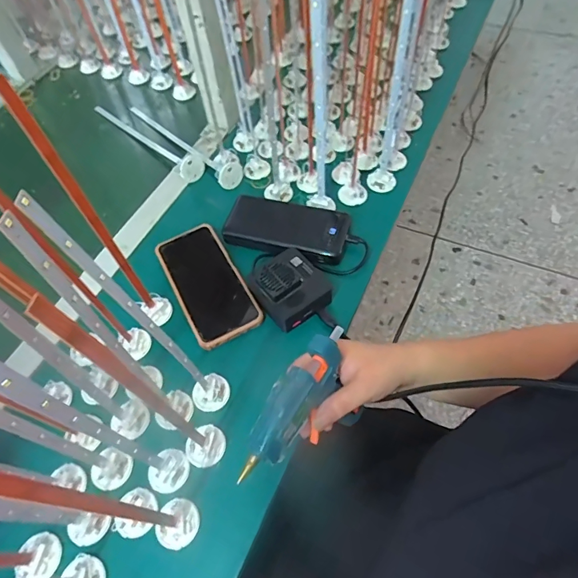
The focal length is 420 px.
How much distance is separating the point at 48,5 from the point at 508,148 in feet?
4.99

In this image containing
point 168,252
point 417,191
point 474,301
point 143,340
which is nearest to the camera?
point 143,340

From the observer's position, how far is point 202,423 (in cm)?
42.4

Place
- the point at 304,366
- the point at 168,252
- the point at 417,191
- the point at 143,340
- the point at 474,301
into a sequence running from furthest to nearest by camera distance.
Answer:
the point at 417,191, the point at 474,301, the point at 168,252, the point at 143,340, the point at 304,366

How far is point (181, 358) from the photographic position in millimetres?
365

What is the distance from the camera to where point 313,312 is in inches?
18.69

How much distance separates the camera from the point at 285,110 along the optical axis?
687 mm

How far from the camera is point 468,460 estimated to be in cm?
26.5

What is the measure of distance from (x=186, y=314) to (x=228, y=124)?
0.33m

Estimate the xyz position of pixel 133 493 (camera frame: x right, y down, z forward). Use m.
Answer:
(-0.144, 0.189, 0.386)

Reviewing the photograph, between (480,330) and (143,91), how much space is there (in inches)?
42.31

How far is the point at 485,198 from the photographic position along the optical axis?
1.50 m

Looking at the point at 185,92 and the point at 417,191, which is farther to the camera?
the point at 417,191

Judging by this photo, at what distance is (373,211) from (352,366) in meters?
0.27

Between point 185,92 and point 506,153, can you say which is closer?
point 185,92

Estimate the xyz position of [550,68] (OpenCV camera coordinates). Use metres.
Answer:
(1.154, -0.972, 1.846)

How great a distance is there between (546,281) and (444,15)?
0.88m

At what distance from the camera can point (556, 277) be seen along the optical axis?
4.299ft

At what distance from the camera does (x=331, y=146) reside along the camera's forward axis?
2.041 feet

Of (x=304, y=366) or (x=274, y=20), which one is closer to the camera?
(x=304, y=366)

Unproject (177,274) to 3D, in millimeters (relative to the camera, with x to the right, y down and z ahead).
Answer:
(-138, -18, 515)

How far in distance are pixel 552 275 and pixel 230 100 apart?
46.14 inches

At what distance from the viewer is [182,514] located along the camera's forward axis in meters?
0.37
